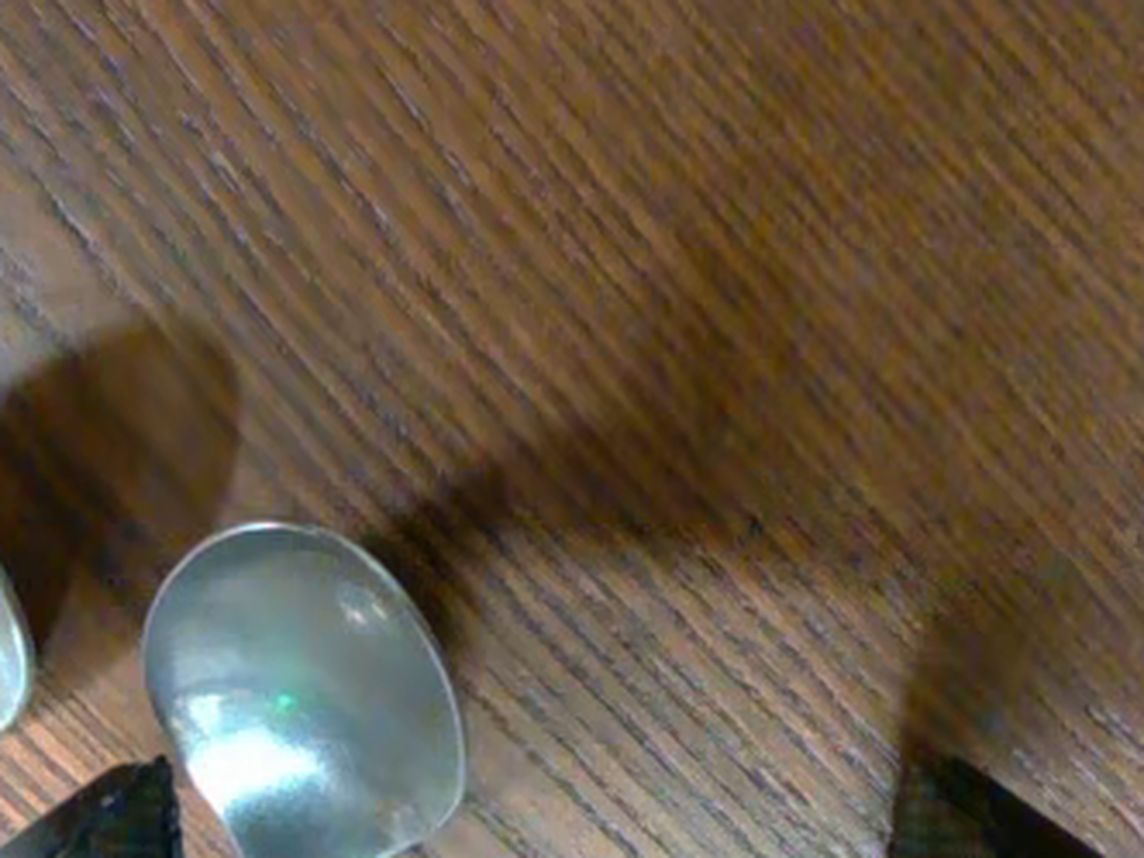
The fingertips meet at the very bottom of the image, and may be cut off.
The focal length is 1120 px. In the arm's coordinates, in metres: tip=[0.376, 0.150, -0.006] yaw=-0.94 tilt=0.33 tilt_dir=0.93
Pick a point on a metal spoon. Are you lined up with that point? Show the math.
Metal spoon: at (291, 666)
Where the gripper would land: (542, 795)
Gap right in the picture ≈ -0.019 m
Gap up in the picture ≈ 0.014 m
Picture right, in the arm's axes = (cos(yaw), sin(yaw)) = (cos(-0.94), sin(-0.94)) = (0.590, -0.808)
Picture up, in the arm's axes = (-sin(yaw), cos(yaw)) = (0.808, 0.590)
Move = gap right × picture right + gap up × picture up = -0.019 × (0.590, -0.808) + 0.014 × (0.808, 0.590) = (0.000, 0.024) m
Target = tip + move = (0.376, 0.150) + (0.000, 0.024) = (0.376, 0.174) m
Length of the move = √(0.000² + 0.024²) = 0.024 m
Lined up (within 0.02 m)? 0.024 ≥ 0.02, so no
